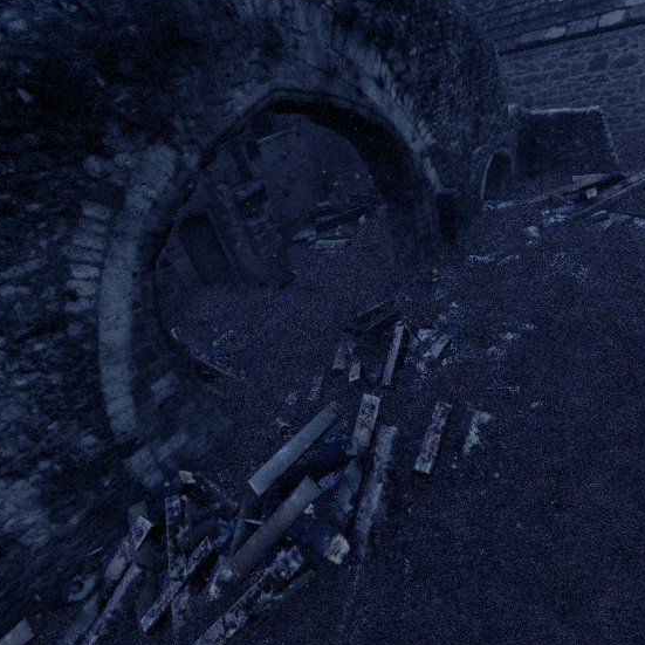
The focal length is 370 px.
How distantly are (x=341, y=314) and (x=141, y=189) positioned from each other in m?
3.98

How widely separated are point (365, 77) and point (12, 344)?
15.9ft

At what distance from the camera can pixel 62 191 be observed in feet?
10.0

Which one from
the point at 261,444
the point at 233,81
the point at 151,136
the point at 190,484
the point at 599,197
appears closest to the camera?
the point at 151,136

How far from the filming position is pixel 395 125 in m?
5.45

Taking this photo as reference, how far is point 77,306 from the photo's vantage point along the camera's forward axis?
3.35m

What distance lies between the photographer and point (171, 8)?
10.5 feet

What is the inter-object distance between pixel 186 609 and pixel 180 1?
525 cm

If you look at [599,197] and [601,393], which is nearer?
[601,393]

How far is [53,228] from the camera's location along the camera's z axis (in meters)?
3.10

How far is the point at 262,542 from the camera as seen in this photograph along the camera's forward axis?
11.7 ft

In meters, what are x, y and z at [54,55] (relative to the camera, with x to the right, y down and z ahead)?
(-1.93, -1.94, 2.80)

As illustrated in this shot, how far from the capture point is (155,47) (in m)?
3.18

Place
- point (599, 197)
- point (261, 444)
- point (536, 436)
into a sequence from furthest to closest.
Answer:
1. point (599, 197)
2. point (261, 444)
3. point (536, 436)

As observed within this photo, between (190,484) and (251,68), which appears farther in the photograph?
(190,484)

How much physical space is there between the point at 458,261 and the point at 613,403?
3.99 m

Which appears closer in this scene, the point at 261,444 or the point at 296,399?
the point at 261,444

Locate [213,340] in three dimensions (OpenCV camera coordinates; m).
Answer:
(-2.16, 0.35, 7.61)

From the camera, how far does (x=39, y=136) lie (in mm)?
2865

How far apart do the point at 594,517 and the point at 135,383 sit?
14.1 ft

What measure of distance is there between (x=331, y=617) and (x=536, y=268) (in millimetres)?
5708

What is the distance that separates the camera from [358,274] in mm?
7361

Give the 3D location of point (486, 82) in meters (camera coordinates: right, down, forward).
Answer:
(3.05, -4.44, 6.77)
